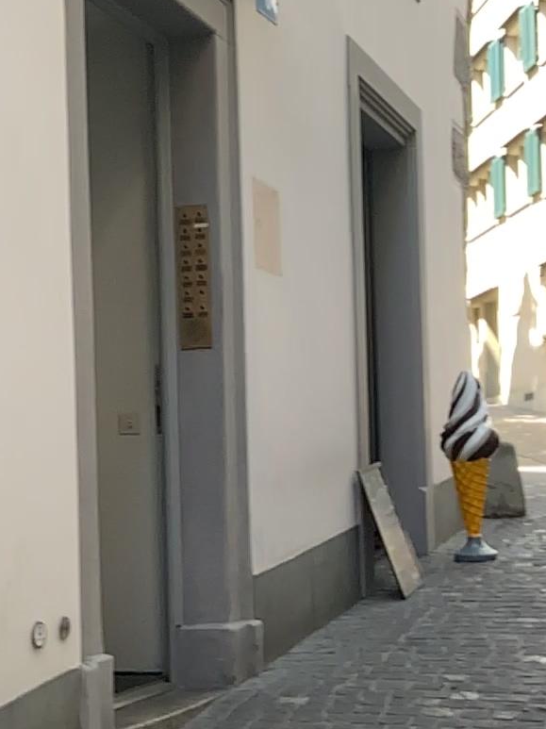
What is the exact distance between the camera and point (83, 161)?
14.3 ft

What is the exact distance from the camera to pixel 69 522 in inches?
162

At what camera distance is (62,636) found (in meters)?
4.04

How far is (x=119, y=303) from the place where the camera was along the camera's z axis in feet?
16.2
